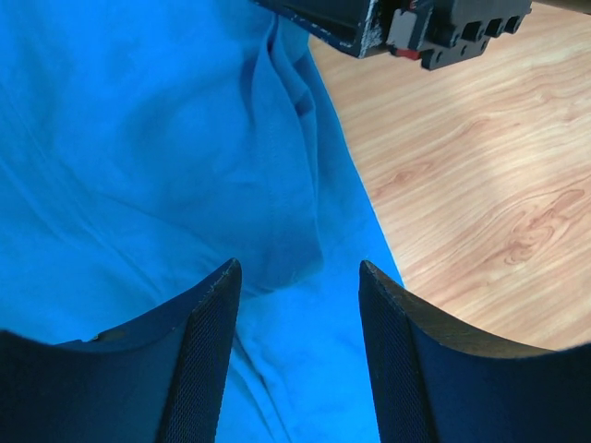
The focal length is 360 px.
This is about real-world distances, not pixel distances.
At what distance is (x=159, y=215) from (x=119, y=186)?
2.2 cm

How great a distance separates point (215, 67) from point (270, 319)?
13.4 cm

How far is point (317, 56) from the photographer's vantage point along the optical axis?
0.641 feet

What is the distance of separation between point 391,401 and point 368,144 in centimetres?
14.7

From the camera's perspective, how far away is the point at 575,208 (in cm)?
25.6

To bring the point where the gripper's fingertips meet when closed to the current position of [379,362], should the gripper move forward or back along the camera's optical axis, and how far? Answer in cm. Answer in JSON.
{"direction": "back", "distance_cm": 3.9}

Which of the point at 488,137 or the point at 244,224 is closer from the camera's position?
the point at 244,224

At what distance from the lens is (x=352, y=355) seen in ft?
0.699

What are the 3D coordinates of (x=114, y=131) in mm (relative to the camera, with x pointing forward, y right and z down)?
(167, -88, -43)

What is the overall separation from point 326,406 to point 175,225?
13.6cm

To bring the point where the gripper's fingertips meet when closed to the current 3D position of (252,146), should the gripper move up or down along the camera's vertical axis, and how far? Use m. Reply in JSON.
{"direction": "up", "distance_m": 0.061}

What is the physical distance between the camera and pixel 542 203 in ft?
0.813

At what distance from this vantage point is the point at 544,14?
0.766 feet

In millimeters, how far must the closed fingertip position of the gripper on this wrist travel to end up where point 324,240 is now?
56

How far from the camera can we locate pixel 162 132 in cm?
17.3

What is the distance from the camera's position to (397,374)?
9.1cm

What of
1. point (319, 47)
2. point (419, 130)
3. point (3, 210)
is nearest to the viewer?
point (3, 210)

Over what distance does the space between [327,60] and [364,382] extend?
189 millimetres

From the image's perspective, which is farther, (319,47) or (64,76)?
(319,47)

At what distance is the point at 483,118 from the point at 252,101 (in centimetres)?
14.8

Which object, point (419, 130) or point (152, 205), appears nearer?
point (152, 205)

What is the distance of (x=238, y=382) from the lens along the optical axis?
195 mm

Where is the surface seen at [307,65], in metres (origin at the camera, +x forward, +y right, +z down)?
(0.187, 0.003, -0.082)

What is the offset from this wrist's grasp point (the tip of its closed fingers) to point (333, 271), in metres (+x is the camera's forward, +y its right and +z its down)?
(0.056, 0.019, 0.007)

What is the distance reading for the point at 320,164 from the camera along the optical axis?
196 millimetres

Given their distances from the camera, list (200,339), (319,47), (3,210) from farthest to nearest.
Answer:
(319,47) → (3,210) → (200,339)

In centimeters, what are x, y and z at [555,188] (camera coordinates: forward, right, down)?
(25.0, 17.8, -2.5)
